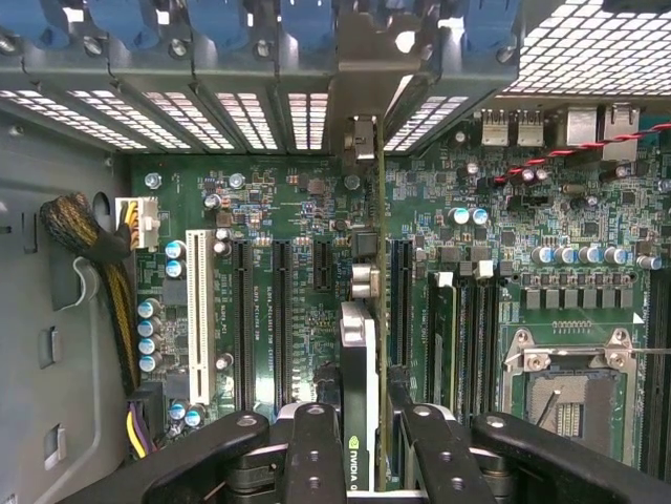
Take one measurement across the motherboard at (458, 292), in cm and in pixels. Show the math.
Actual size ≈ 27.6 cm
Opposite edges: (136, 274), (648, 304)
Size in the image = sqrt((648 - 136)^2 + (304 - 274)^2) = 513 px
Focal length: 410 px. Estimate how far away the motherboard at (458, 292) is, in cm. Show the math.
Depth = focal length * actual size / size in the image = 410 * 27.6 / 513 = 22.1 cm
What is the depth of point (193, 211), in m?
0.21
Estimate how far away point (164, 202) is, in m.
0.21
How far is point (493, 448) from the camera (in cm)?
9.6
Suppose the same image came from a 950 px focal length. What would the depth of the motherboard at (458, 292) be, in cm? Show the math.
Depth = focal length * actual size / size in the image = 950 * 27.6 / 513 = 51.1 cm
